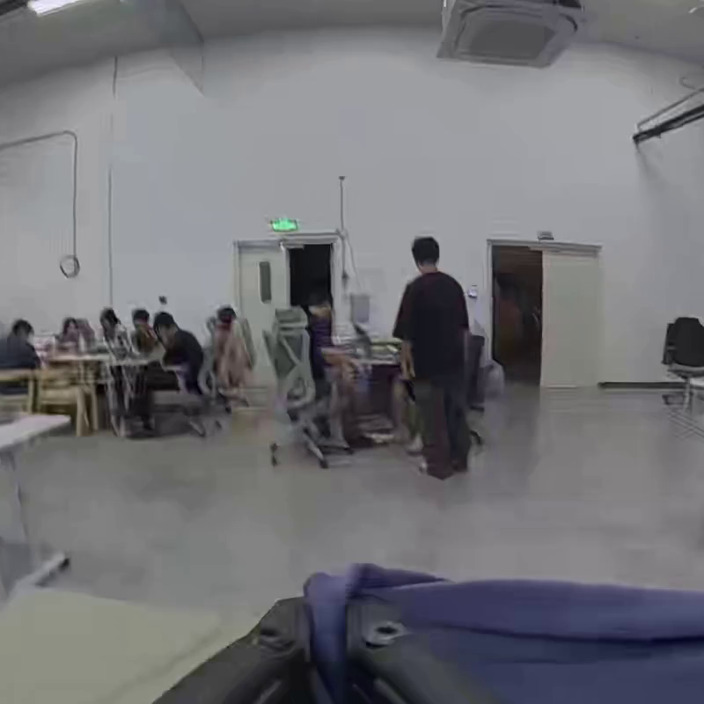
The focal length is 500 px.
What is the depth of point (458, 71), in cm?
610.3
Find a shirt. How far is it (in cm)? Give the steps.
Position in the image: (431, 321)
Opposite edges: (430, 273), (430, 378)
Size in the image = 378 − 273 = 105 px
Real size ≈ 71.7 cm
Distance = focal length × real size ÷ size in the image = 500 × 71.7 ÷ 105 = 341.4 cm
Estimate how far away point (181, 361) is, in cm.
459.5
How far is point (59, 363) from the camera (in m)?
4.843
